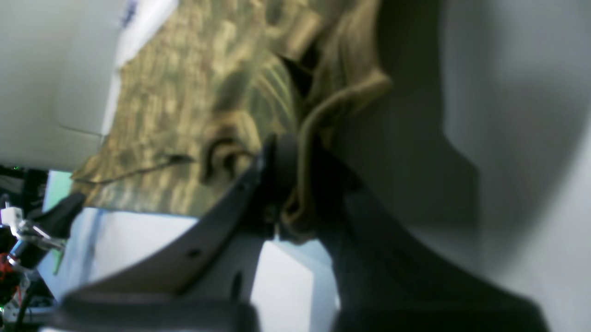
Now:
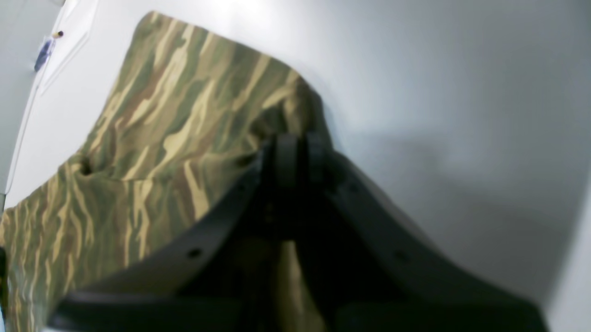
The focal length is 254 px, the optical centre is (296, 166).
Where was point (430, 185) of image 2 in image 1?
[498, 71]
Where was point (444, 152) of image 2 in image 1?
[512, 45]
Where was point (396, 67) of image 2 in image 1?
out of view
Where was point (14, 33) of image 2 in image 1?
out of view
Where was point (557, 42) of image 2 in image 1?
out of view
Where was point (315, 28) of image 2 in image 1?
out of view
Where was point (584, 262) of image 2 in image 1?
out of view
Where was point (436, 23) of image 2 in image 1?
out of view
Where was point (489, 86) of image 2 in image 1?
out of view
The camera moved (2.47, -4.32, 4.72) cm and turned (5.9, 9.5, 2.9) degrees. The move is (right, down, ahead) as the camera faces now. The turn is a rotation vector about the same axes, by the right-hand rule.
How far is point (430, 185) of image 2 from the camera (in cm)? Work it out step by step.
Same point in image 1: (498, 71)
Lens distortion: small
Corrected for the turn = (498, 71) rotated by (-5.9, -9.5, -2.9) degrees = (428, 100)
Disparity in y = 100 - 185 = -85 px
Pixels from centre = 100 - 166 = -66 px
Depth = (focal length · move down - pixels from centre · move ahead) / disparity = (254 · (-4.32) - (-66) · 4.72) / (-85) = (-1097.28 - (-311.52)) / (-85) = -785.76 / (-85) = 9.2 cm
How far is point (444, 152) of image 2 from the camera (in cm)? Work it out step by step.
Same point in image 1: (512, 45)
Lens distortion: small
Corrected for the turn = (512, 45) rotated by (-5.9, -9.5, -2.9) degrees = (437, 79)
Disparity in y = 79 - 152 = -73 px
Pixels from centre = 79 - 166 = -87 px
Depth = (focal length · move down - pixels from centre · move ahead) / disparity = (254 · (-4.32) - (-87) · 4.72) / (-73) = (-1097.28 - (-410.64)) / (-73) = -686.64 / (-73) = 9.4 cm
